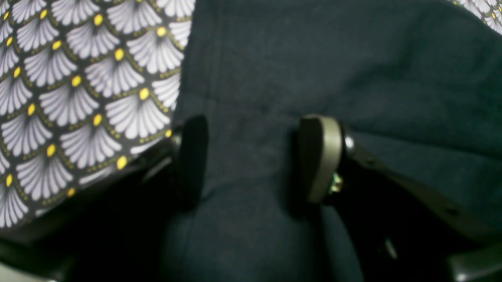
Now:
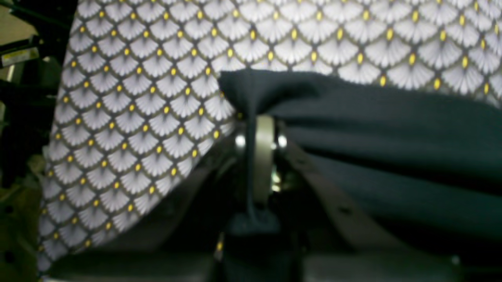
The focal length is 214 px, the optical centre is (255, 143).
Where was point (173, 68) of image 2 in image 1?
[32, 104]
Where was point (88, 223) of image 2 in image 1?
out of view
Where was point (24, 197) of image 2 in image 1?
out of view
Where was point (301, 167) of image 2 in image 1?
on the gripper
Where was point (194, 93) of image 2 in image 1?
[63, 156]
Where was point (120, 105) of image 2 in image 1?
out of view
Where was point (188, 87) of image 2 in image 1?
[54, 144]
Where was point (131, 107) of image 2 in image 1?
out of view
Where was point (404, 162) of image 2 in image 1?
out of view
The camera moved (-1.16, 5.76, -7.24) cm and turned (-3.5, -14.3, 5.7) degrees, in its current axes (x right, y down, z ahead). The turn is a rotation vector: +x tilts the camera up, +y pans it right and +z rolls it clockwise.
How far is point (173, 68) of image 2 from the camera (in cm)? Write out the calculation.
In image 1: (32, 104)
Lens distortion: too large to triangulate
Depth: about 21.7 cm
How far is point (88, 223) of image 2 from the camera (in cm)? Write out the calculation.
In image 1: out of view, so can't triangulate
Depth: about 21.5 cm
